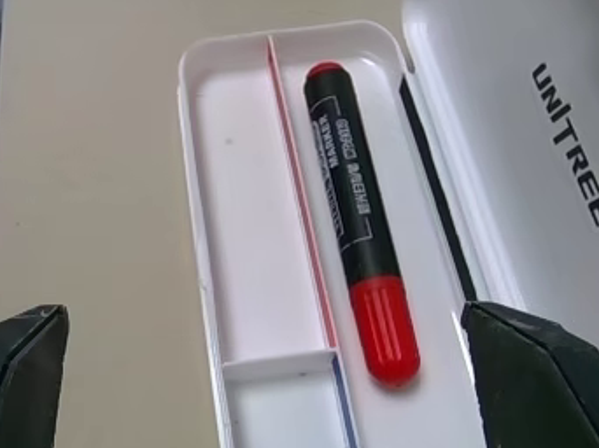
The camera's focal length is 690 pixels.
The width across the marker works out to 0.6 in.
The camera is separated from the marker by 8.6 in.
